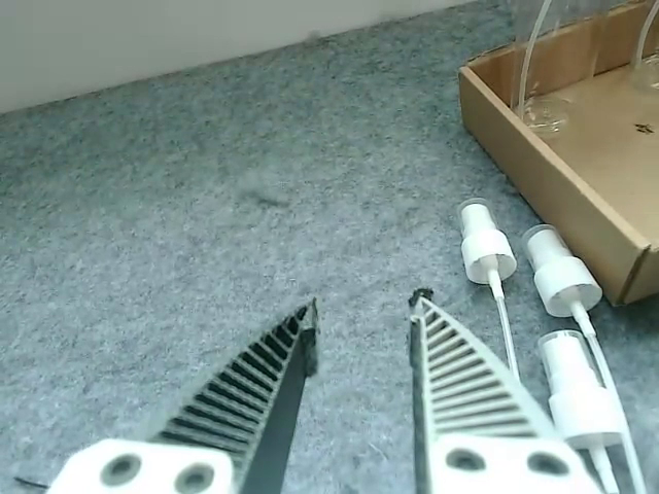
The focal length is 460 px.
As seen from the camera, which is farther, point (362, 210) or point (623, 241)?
point (362, 210)

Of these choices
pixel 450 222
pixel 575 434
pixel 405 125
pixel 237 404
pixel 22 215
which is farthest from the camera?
pixel 22 215

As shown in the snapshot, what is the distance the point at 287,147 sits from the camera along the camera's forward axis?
0.33 meters

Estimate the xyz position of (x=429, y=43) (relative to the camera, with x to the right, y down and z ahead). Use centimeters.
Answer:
(7.9, -15.8, 36.5)

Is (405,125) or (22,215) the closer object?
(405,125)

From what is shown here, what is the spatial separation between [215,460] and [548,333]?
6.46 inches

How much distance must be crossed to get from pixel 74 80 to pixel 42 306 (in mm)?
247

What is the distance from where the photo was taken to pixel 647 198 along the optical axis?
23.6cm

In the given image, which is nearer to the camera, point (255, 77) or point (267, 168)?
point (267, 168)

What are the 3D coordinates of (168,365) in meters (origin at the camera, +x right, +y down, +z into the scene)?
(-0.082, 0.062, 0.239)

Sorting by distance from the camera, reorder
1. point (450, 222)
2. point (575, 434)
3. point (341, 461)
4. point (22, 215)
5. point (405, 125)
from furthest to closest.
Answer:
1. point (22, 215)
2. point (405, 125)
3. point (450, 222)
4. point (341, 461)
5. point (575, 434)

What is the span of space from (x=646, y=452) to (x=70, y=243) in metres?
0.33

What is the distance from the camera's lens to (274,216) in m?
0.29

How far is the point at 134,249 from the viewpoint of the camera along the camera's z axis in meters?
0.30

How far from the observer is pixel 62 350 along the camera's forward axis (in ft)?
0.85

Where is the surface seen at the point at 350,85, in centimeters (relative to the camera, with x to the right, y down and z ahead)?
(1.7, -12.1, 35.4)

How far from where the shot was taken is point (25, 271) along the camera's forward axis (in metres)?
0.31

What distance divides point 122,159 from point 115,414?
0.677ft

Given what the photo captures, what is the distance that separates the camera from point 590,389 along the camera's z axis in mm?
173

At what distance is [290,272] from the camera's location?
0.849ft

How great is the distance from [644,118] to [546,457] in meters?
0.26

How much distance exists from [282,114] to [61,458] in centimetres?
25.5

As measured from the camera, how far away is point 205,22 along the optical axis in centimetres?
39.7
